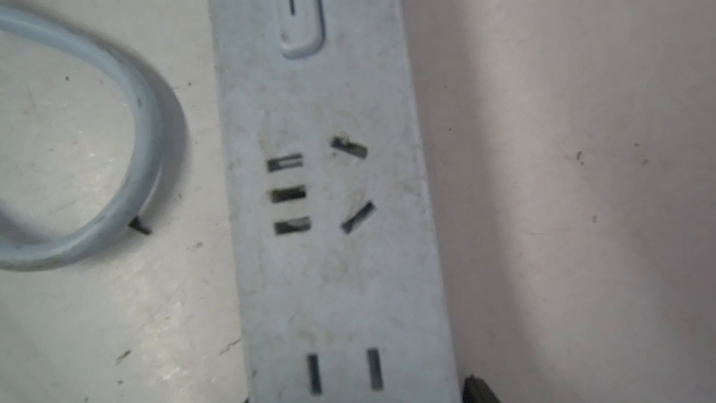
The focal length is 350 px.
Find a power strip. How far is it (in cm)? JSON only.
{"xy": [355, 385], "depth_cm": 7.3}
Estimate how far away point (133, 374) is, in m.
0.099
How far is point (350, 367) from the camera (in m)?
0.074
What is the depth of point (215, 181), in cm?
10.3
